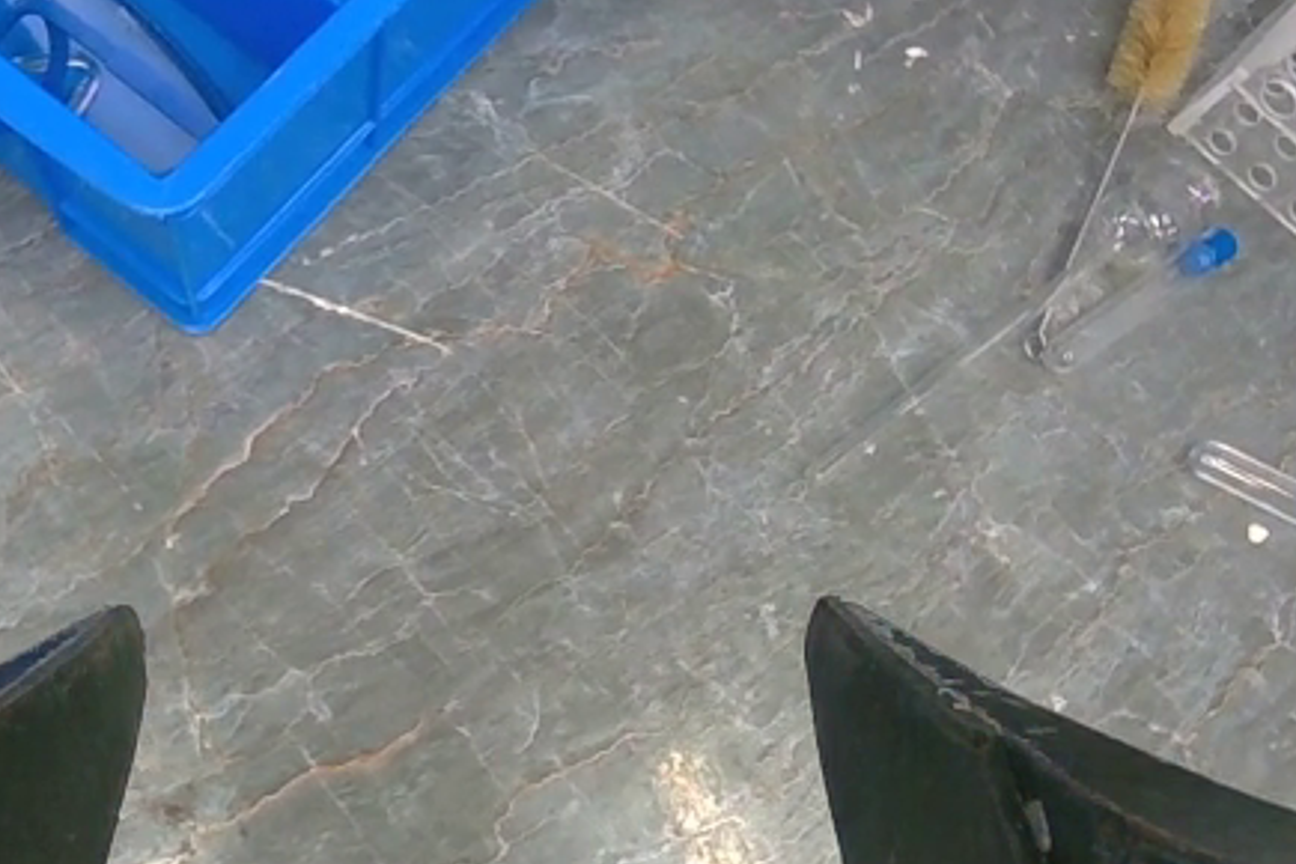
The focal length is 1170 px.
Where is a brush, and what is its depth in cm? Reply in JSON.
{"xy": [1169, 16], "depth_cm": 41.6}
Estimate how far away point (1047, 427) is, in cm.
38.6
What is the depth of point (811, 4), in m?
0.422
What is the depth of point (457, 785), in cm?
33.0
